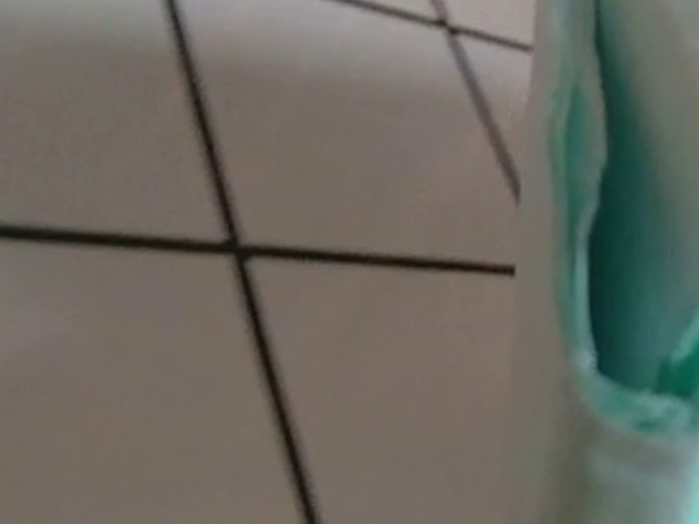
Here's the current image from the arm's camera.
Tell me the distance from the camera to the spot at pixel (443, 169).
a. 29.3 centimeters b. 15.9 centimeters
a
checking depth order, the spot at pixel (72, 217) or the spot at pixel (316, 181) nearer the camera?
a. the spot at pixel (316, 181) b. the spot at pixel (72, 217)
b
Determine whether the spot at pixel (135, 260) is located at a distance greater than 32 centimeters from the camera.
a. No b. Yes
a
What's the z-distance of the spot at pixel (69, 39) from the camera?
a. 73.1 centimeters b. 25.2 centimeters c. 42.9 centimeters d. 124.6 centimeters
b
What's the camera depth reading for the spot at pixel (380, 275)?
a. 41.1 centimeters b. 25.4 centimeters
b
What's the distance to the spot at pixel (204, 69) from the camera position?
a. 14.9 centimeters b. 26.8 centimeters
b
